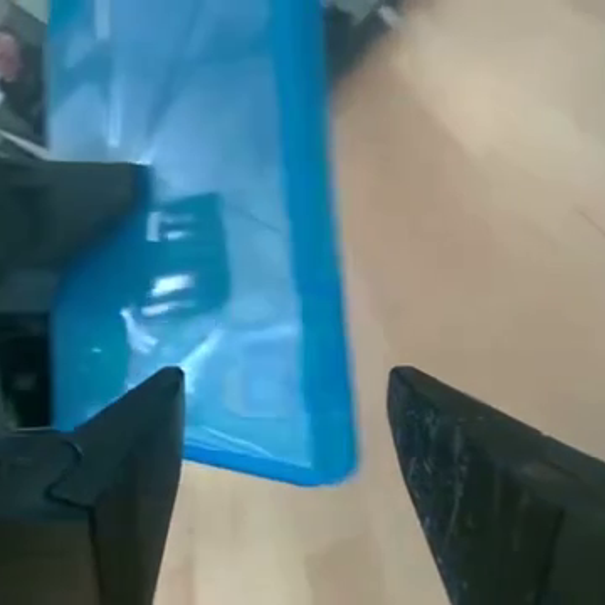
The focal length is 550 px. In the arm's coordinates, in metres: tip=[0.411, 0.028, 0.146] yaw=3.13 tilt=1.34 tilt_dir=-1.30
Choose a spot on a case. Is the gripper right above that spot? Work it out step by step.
Case: at (214, 236)
Where the gripper would land: (315, 402)
Offset right in the image ≈ -0.008 m
Offset up in the image ≈ 0.046 m
Image right, in the arm's axes = (cos(yaw), sin(yaw)) = (cos(3.13), sin(3.13)) = (-1.000, 0.012)
Image up, in the arm's axes = (-sin(yaw), cos(yaw)) = (-0.012, -1.000)
Move = offset right · image right + offset up · image up = -0.008 · (-1.000, 0.012) + 0.046 · (-0.012, -1.000) = (0.007, -0.046) m
New position = tip + move = (0.411, 0.028) + (0.007, -0.046) = (0.418, -0.018) m
Length of the move = √(0.007² + (-0.046)²) = 0.047 m
Lined up (within 0.02 m)? 0.047 ≥ 0.02, so no
